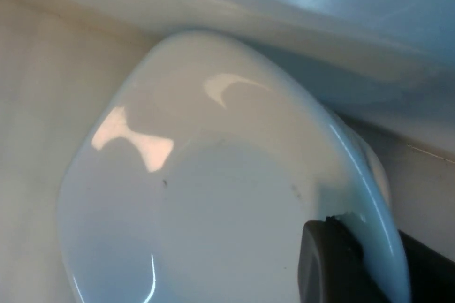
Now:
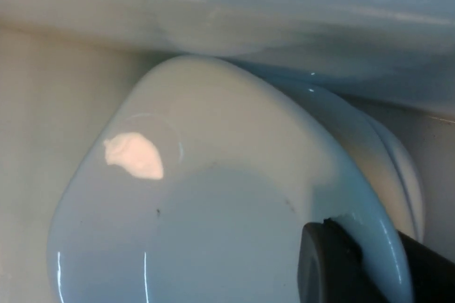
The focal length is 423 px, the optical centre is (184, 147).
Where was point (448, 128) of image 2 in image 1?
[419, 156]
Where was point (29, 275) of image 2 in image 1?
[30, 238]
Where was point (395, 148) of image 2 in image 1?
[373, 167]
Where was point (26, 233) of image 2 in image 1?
[34, 200]
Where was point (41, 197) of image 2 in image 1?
[55, 169]
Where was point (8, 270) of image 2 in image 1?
[11, 231]
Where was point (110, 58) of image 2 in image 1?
[139, 54]
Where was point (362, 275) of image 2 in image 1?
on the gripper
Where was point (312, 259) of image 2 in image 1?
on the gripper
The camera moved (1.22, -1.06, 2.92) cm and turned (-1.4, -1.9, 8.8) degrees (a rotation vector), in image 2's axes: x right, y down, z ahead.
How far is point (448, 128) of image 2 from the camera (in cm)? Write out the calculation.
Same point in image 1: (419, 156)
Lens distortion: small
With the camera's turn undone = (419, 156) rotated by (1.4, 1.9, -8.8) degrees = (436, 108)
Shift in y = 108 - 128 = -20 px
Pixels from centre = 108 - 147 = -39 px
Depth = (focal length · move down - pixels from centre · move ahead) / shift = (423 · (-1.06) - (-39) · 2.92) / (-20) = (-448.38 - (-113.88)) / (-20) = -334.5 / (-20) = 16.7 cm
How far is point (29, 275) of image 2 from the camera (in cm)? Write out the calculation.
Same point in image 1: (30, 238)
Lens distortion: small
With the camera's turn undone = (30, 238) rotated by (1.4, 1.9, -8.8) degrees = (61, 247)
Shift in x = 61 - 29 = 32 px
Pixels from centre = 61 - 184 = -123 px
Depth = (focal length · move right - pixels from centre · move ahead) / shift = (423 · 1.22 - (-123) · 2.92) / 32 = (516.06 - (-359.16)) / 32 = 875.22 / 32 = 27.4 cm
